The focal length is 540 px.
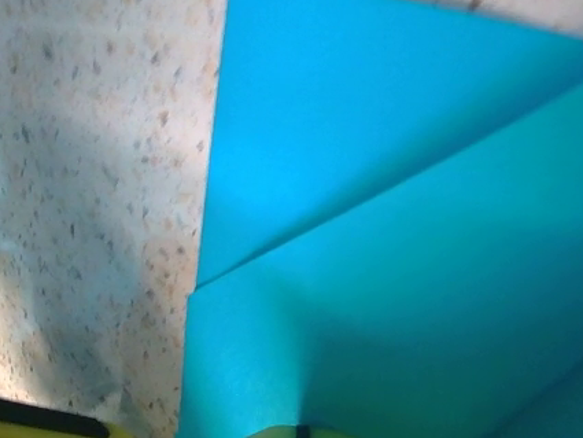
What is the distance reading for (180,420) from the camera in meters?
0.115

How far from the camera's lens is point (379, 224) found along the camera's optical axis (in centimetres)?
7.0

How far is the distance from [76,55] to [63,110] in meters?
0.015

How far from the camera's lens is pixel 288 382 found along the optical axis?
89mm

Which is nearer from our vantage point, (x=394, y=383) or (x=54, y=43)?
(x=394, y=383)

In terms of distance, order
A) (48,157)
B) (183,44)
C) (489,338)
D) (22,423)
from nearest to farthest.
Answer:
(489,338) < (183,44) < (22,423) < (48,157)

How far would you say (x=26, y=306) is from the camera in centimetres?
16.7

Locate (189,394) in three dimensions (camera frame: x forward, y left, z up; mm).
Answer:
(110, 21, -37)

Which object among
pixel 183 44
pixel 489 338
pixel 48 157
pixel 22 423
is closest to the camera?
pixel 489 338

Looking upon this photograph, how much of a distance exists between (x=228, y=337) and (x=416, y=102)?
2.16 inches

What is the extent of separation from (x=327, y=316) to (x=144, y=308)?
5.6cm

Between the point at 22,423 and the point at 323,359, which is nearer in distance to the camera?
the point at 323,359

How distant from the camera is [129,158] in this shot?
0.112 meters

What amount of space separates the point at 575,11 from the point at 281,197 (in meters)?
0.044

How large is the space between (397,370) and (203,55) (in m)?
0.059

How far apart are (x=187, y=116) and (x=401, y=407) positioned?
0.199ft

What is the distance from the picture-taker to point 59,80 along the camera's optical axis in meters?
0.125

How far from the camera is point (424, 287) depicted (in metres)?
0.068

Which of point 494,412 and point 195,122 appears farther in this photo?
point 195,122

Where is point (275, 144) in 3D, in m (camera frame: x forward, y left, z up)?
(0.081, 0.002, 0.011)

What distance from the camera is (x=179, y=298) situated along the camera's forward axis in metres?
0.110

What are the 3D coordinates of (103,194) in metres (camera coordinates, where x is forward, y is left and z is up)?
(0.122, 0.042, 0.005)

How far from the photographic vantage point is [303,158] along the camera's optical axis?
77 millimetres
